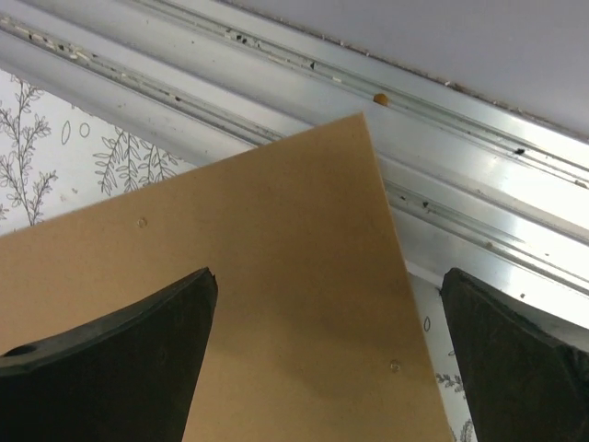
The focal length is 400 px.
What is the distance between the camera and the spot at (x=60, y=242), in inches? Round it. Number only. 8
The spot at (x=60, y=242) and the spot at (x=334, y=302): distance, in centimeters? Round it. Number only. 14
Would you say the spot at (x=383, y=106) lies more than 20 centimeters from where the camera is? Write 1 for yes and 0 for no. 0
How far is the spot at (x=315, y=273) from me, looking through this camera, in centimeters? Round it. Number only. 16
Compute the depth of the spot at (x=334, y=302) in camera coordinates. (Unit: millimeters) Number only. 159
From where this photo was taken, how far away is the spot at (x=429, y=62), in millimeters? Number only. 162
